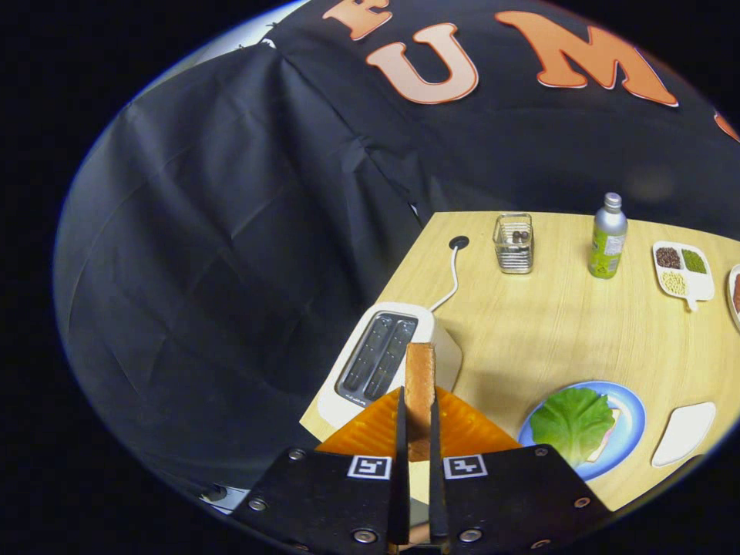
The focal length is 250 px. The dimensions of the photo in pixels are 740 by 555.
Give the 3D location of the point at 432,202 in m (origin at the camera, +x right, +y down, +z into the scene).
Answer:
(0.254, -0.368, 1.003)

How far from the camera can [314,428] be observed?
0.473 m

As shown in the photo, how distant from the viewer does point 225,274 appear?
73.7cm

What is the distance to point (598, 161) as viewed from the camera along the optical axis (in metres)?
0.358

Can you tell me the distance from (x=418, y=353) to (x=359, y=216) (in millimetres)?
905

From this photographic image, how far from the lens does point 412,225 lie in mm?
1070

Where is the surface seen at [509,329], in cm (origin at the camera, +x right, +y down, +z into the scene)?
(25.0, 10.9, 39.8)

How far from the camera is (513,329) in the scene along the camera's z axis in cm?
39.3

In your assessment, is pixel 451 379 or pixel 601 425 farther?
pixel 451 379

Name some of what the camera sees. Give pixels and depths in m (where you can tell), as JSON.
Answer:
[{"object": "round blue plate", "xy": [632, 420]}, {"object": "empty white tray", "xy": [684, 433]}, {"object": "white two-slot toaster", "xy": [381, 358], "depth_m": 0.321}]

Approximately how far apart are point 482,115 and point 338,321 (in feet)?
3.158

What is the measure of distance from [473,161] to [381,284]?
2.255ft

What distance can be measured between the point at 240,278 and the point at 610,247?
0.963 m

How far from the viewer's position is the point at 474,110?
0.505m

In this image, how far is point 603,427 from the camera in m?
0.166

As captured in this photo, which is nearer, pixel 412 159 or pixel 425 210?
pixel 412 159

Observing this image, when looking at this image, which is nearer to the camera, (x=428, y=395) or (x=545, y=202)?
(x=428, y=395)

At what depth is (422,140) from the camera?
767 mm
